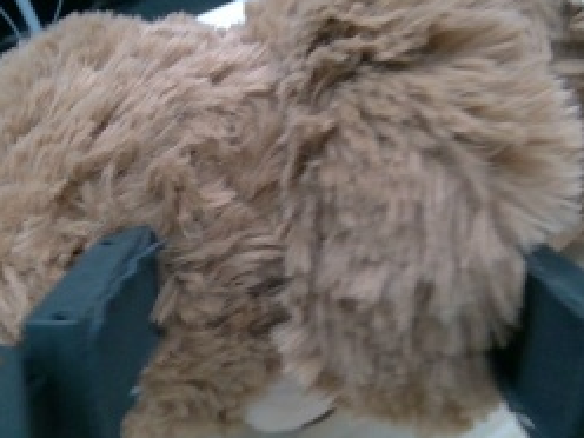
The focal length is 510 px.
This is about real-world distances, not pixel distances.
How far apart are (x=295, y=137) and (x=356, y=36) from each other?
2.1 centimetres

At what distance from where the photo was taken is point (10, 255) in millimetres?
99

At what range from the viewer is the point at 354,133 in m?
0.09

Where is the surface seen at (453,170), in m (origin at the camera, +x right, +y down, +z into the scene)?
(0.027, -0.008, 0.087)

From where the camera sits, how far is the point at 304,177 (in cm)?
9.2

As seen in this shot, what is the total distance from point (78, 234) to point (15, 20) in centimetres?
218.1

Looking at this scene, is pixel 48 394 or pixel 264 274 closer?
pixel 48 394

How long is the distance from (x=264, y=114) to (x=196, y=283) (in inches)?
1.39

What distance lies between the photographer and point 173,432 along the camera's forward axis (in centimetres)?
12.0

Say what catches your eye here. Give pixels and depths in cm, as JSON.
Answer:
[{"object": "bear", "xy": [300, 168], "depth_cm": 9.3}]

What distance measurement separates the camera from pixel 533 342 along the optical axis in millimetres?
82

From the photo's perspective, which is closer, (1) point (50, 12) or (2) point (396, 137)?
(2) point (396, 137)

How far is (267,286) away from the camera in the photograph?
3.91 inches

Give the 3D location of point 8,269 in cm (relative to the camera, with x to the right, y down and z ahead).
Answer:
(-5.7, 1.0, 9.8)

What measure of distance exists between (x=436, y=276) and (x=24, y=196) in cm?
8.2

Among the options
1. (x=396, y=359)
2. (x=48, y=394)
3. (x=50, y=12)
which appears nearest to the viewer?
(x=48, y=394)

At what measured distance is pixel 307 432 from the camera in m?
0.18

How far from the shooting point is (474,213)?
0.09m
